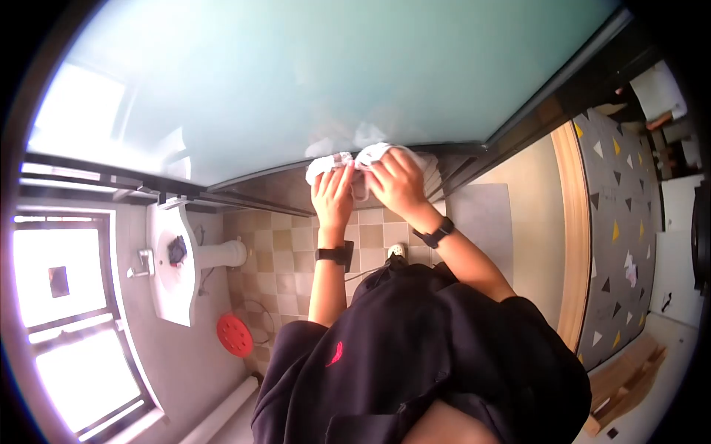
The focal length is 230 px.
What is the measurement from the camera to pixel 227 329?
1.208 meters

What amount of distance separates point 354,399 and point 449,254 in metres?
0.287

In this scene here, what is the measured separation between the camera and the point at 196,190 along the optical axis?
42.7cm

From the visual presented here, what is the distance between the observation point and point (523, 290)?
1.255 metres

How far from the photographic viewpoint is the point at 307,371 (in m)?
0.210

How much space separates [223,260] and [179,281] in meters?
0.422

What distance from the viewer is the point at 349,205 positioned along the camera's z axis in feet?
1.420

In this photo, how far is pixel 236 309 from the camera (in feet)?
4.875

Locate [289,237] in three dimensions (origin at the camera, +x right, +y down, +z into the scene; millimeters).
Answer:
(-481, -4, 1433)

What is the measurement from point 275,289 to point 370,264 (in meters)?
0.685

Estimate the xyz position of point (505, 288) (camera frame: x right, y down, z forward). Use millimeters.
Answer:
(248, 87, 334)

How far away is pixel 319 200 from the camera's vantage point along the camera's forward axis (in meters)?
0.416

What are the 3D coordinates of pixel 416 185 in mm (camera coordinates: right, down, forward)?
(89, -89, 367)

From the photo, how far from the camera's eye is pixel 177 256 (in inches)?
32.19

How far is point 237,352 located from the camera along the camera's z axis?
1215 millimetres
